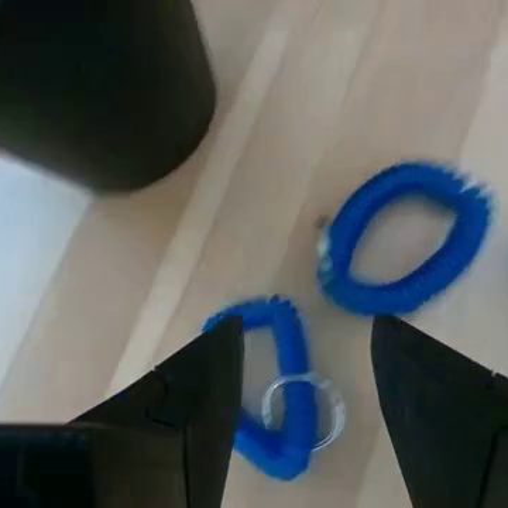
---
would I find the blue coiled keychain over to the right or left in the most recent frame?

right

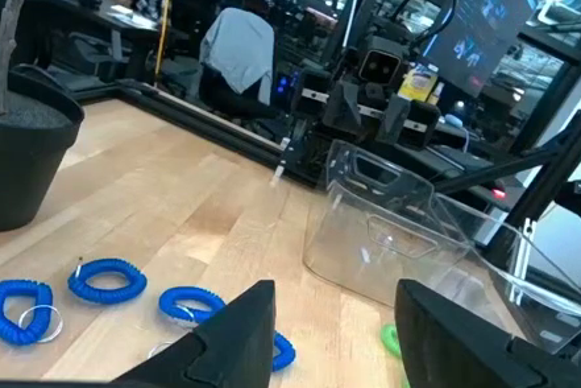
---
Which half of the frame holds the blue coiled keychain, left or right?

left

